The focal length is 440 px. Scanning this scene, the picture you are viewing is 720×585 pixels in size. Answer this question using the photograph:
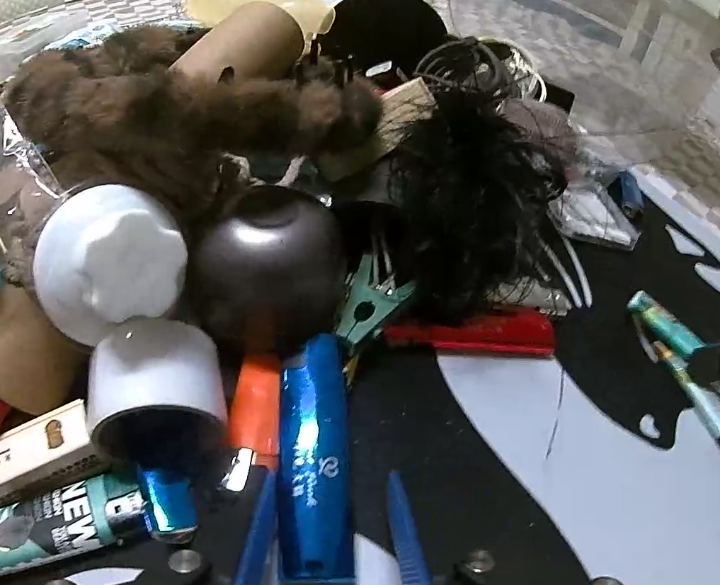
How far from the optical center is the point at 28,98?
0.353ft

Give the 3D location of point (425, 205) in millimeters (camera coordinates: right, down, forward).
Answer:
(24, -33, 159)

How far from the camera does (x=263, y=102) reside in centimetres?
12.4

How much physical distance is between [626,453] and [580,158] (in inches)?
6.03

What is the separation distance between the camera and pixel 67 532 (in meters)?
0.09

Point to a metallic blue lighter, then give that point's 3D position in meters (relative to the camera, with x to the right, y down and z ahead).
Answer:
(314, 450), at (-0.013, 0.046, 0.122)

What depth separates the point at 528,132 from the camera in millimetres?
195

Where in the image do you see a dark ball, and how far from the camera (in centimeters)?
[265, 265], 13.5 centimeters

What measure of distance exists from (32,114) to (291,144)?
9.1cm

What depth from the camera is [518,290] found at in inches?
7.79

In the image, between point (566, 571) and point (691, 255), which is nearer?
point (566, 571)

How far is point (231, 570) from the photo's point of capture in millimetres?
68

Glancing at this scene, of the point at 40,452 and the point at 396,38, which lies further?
the point at 396,38

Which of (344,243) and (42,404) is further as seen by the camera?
(344,243)

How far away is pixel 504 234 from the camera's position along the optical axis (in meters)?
0.16

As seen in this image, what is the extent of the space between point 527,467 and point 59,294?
16.4 cm

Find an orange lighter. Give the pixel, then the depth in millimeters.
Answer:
(254, 407), 133 millimeters

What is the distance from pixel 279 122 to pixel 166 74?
1.55 inches

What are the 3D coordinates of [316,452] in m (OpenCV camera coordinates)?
(-0.013, 0.047, 0.121)

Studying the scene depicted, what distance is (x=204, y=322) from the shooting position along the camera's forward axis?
0.14 meters

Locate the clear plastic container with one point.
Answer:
(580, 25)
